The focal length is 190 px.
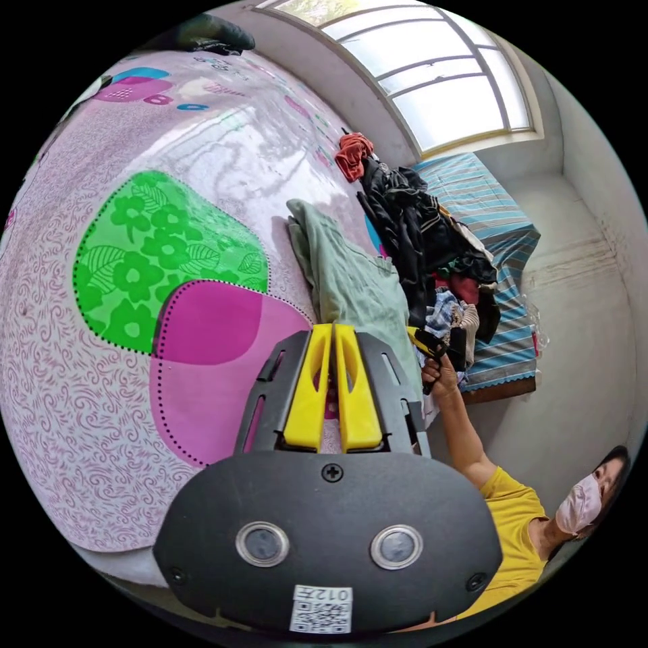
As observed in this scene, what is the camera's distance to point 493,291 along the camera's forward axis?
809 mm

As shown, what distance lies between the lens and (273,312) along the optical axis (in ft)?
0.57

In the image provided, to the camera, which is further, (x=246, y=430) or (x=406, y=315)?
(x=406, y=315)

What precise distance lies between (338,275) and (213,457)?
222 mm

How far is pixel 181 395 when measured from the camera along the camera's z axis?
9.9 centimetres

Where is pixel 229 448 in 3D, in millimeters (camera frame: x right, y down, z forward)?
(-70, 86, 112)

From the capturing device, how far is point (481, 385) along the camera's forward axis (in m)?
1.05

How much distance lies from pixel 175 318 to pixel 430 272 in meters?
1.09

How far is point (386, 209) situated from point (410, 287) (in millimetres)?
323

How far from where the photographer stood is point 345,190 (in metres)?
0.48

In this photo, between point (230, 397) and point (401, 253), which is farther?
point (401, 253)

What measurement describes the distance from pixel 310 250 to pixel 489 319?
4.311 ft

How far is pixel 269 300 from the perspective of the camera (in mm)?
174

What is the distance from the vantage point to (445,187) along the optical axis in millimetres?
1325

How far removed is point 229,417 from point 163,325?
0.08m

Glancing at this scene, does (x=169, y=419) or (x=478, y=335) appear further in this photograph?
(x=478, y=335)

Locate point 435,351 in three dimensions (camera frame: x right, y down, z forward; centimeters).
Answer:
(24.7, 4.8, 38.7)

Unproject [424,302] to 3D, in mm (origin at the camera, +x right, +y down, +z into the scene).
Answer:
(377, -102, 661)

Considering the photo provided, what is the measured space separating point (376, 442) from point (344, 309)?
177 mm

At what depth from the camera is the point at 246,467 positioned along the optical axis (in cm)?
4.7

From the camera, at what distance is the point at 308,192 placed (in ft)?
1.03

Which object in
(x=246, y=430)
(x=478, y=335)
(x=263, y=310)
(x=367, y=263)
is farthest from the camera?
(x=478, y=335)

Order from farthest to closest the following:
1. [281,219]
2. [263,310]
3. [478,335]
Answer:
[478,335], [281,219], [263,310]
